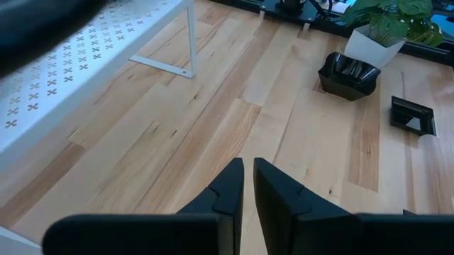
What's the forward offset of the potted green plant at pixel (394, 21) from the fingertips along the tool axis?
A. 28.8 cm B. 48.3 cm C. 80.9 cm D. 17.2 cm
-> A
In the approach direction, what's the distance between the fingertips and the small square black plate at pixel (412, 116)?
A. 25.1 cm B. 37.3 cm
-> A
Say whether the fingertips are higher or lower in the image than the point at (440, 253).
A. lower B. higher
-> B
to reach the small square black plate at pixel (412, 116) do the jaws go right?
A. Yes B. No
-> A
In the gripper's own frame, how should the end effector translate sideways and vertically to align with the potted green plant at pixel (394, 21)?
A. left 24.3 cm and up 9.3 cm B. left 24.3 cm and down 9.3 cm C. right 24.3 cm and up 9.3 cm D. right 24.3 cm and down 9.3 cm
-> C
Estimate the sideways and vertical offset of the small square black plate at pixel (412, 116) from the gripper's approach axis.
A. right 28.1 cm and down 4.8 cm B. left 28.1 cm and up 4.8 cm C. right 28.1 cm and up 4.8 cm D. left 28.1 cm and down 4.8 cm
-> A
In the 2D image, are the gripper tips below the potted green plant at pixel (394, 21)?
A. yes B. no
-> A
